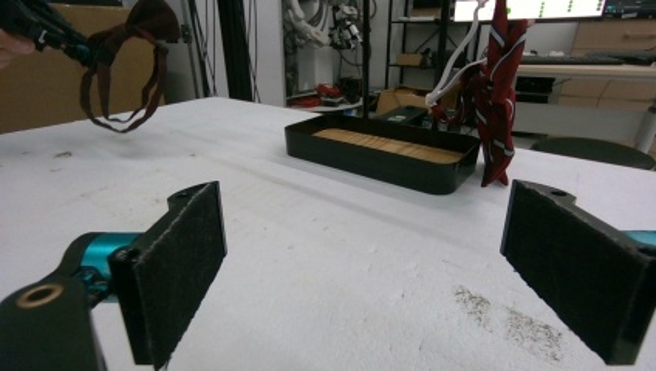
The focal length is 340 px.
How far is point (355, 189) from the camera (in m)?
0.307
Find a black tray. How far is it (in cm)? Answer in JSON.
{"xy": [433, 178], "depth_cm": 28.8}
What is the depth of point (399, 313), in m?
0.174
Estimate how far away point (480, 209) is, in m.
0.271
